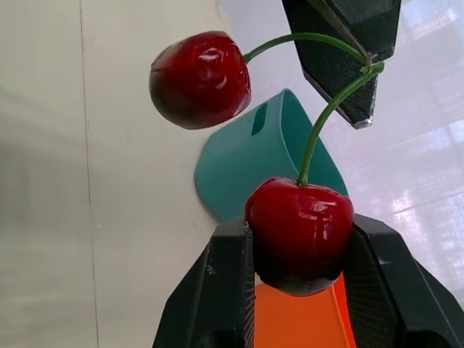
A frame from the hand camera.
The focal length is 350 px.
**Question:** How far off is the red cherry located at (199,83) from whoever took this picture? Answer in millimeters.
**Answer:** roughly 96 mm

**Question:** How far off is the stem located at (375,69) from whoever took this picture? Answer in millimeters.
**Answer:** roughly 84 mm

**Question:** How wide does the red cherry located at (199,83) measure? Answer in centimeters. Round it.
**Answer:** roughly 3 cm

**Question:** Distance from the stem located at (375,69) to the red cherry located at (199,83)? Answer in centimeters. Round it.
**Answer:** roughly 5 cm

